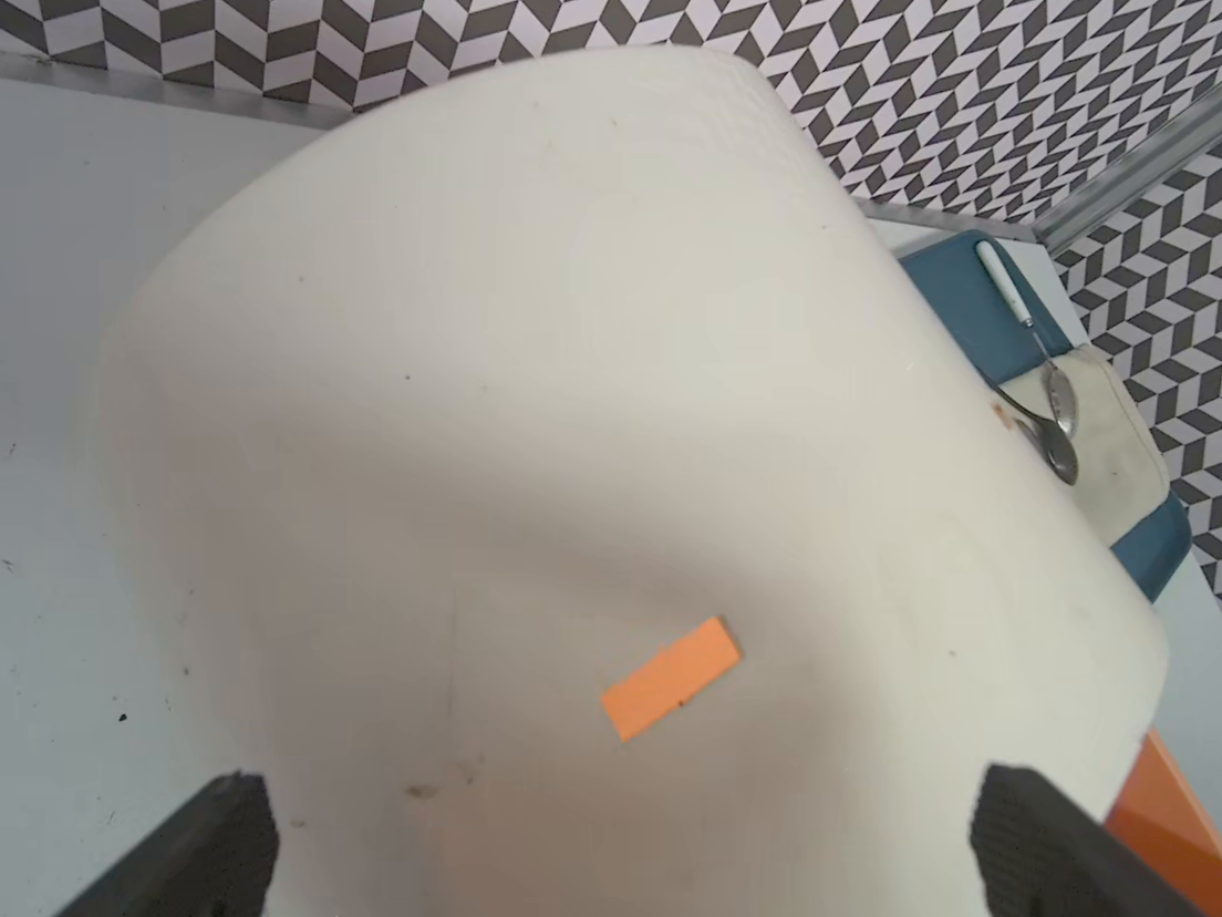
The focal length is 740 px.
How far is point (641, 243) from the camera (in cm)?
15.7
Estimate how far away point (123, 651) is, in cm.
28.5
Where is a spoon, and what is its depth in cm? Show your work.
Position in the image: (1058, 388)
Endpoints: (988, 242), (1075, 430)
Size in pixels = sqrt((1075 - 988)**2 + (430 - 242)**2) = 207 px
Physical size ~ 17.0 cm
Depth = focal length * physical size / size in pixels = 740 * 17.0 / 207 = 60.8 cm
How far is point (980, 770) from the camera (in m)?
0.118
